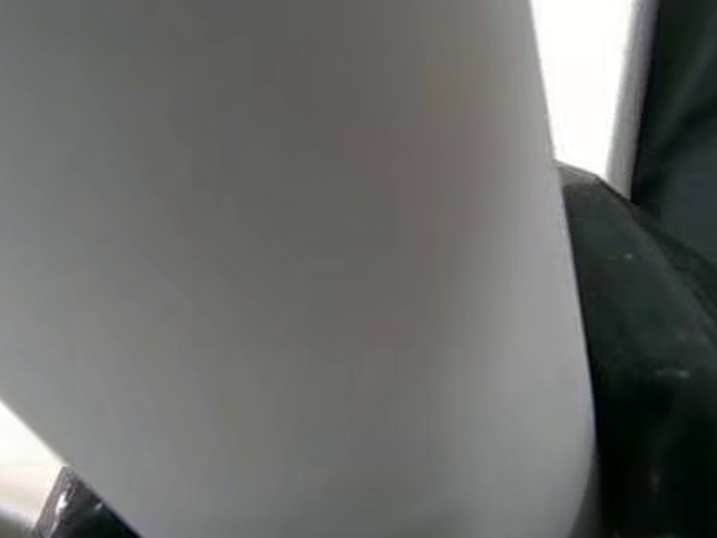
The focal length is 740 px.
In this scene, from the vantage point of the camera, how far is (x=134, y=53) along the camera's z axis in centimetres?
5.0

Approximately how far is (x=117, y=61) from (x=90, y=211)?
12mm

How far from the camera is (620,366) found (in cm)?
6.0

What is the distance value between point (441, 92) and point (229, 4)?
0.061ft

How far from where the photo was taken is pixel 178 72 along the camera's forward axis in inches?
2.00

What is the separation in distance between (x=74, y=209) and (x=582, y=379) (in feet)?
0.138

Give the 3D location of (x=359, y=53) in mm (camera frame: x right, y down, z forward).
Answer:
(0, -16, 55)

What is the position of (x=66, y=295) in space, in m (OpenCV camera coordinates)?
(-0.024, 0.002, 0.059)

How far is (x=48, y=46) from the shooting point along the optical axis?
4.8cm

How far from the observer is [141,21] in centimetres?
4.9

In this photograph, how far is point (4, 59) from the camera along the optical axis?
4.8cm

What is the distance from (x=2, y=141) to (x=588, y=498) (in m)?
0.054

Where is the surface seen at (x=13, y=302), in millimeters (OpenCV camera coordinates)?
(-28, 3, 59)

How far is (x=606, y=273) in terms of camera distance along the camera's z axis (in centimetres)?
6.4

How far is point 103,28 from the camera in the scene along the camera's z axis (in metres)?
0.048

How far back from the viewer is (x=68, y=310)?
60 millimetres
